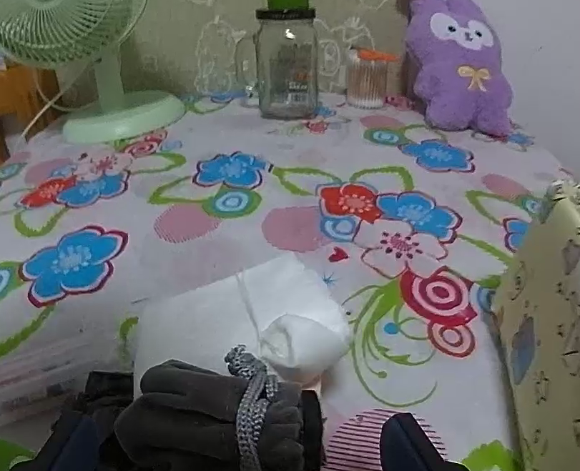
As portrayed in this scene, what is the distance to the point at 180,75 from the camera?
646 millimetres

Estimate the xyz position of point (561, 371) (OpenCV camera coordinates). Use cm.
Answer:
(10.9, 4.8, 14.4)

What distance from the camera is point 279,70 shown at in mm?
504

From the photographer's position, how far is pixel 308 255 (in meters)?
0.30

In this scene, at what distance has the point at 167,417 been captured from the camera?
11.7 cm

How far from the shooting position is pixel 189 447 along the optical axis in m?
0.11

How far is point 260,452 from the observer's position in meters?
0.11

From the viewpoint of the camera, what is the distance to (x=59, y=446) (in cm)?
8.0

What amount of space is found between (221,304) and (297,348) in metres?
0.05

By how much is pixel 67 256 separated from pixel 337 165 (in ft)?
0.85

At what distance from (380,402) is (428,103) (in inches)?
17.75

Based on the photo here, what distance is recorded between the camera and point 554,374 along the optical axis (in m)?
0.15

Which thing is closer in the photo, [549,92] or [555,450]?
[555,450]

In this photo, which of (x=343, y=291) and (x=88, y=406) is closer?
(x=88, y=406)

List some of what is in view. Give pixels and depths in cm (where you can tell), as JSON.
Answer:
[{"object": "purple plush toy", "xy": [457, 63], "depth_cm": 50.7}, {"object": "glass jar", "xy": [287, 60]}, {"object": "green desk fan", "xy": [60, 6], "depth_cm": 37.4}, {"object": "cotton swab cup", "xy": [367, 79], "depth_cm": 57.0}, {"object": "grey drawstring pouch", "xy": [217, 428], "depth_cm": 11.4}]

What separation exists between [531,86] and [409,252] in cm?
53.3

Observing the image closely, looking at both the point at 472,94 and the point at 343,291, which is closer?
the point at 343,291

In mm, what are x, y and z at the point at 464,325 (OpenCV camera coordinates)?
(105, 50, 244)
